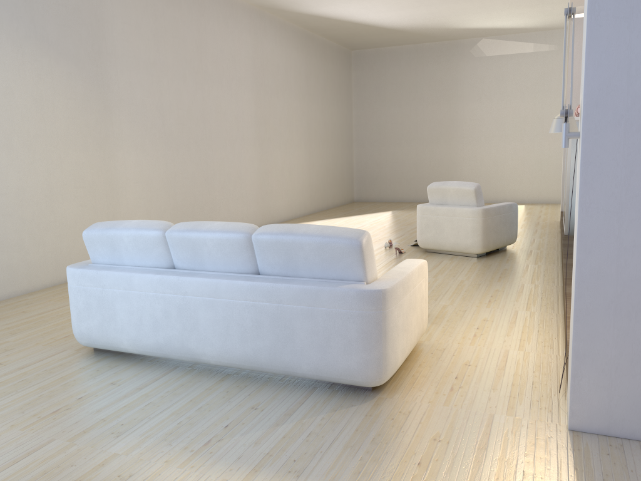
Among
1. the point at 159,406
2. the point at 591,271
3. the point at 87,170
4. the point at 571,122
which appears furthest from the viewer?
the point at 87,170

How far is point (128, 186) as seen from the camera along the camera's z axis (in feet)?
21.1

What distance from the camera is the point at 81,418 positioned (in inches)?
106

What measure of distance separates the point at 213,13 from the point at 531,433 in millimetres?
7215

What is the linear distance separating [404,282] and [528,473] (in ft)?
3.69

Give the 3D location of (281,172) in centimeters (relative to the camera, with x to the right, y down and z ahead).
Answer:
(-70, -122, 999)

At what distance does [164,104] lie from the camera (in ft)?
22.9

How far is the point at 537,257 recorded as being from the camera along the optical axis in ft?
20.4

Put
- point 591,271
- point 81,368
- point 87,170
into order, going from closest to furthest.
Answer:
point 591,271, point 81,368, point 87,170

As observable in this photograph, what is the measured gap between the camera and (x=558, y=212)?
10.4 m

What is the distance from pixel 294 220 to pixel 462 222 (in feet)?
15.0

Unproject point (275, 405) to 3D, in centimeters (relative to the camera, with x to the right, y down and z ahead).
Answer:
(-22, 82, 277)

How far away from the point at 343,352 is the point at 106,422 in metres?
1.19

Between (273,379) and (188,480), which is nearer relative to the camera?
(188,480)

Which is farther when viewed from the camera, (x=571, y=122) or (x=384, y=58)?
(x=384, y=58)

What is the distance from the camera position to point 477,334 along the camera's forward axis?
3739mm

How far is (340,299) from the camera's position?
2770 millimetres

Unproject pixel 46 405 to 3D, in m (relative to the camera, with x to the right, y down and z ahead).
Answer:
(-1.40, 0.84, 2.84)

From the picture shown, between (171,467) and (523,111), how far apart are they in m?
11.5

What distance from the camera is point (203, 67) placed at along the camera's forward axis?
769 cm

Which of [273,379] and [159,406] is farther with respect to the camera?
[273,379]

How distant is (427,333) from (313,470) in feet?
5.82

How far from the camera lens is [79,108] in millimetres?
5731
